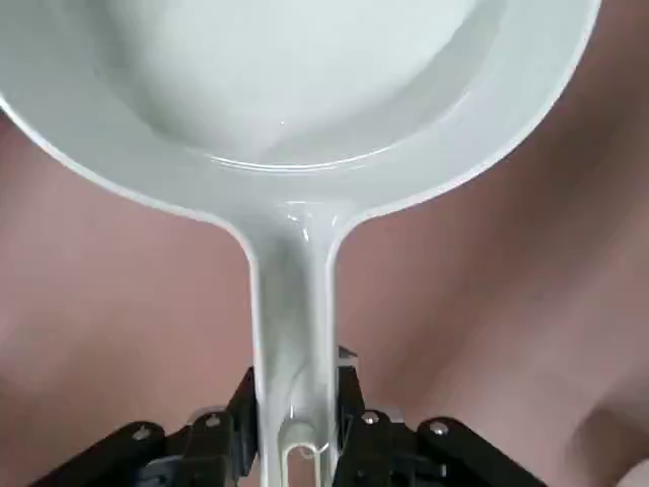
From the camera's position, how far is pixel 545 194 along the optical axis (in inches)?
18.23

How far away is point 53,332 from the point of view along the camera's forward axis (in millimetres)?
495

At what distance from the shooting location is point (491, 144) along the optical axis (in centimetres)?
13.8

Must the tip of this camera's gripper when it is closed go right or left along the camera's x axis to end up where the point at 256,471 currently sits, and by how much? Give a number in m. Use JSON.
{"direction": "left", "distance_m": 0.018}

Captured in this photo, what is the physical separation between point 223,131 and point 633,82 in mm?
503

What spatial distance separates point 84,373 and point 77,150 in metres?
0.47

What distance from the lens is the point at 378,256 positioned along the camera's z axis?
0.48m

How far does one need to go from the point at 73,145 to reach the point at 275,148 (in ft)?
0.26

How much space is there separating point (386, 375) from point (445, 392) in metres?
0.07

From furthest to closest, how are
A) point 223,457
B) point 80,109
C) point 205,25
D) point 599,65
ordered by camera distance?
1. point 599,65
2. point 205,25
3. point 80,109
4. point 223,457

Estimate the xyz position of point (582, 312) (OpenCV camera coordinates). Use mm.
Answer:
(310, 82, 470)

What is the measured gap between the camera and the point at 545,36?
141 millimetres

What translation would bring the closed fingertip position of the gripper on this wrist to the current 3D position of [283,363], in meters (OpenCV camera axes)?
(-0.006, -0.014, -0.020)

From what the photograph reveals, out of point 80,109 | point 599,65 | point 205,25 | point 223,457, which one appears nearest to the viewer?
point 223,457

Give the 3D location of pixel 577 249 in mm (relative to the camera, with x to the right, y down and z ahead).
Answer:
(301, 5, 465)

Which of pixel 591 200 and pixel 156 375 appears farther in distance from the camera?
pixel 156 375

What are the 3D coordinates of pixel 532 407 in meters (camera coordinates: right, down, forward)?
(0.255, 0.200, 0.480)

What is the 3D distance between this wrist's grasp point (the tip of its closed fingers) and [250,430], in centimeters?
3.7

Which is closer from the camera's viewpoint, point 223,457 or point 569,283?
point 223,457

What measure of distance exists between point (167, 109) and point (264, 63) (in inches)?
1.89

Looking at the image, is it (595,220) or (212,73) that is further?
(595,220)

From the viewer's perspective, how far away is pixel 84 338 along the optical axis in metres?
0.49

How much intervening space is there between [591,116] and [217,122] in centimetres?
46.3

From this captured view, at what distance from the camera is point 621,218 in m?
0.46

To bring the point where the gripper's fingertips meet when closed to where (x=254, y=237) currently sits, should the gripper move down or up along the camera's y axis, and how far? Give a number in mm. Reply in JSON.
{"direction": "up", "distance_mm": 57}

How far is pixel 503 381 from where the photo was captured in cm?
48.0

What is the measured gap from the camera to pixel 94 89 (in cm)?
16.2
